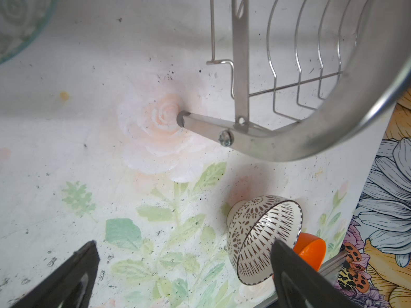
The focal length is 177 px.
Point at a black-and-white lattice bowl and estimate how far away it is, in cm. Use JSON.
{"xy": [261, 236], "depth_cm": 26.9}
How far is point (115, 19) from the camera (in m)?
0.135
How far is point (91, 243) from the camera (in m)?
0.091
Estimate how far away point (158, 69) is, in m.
0.159
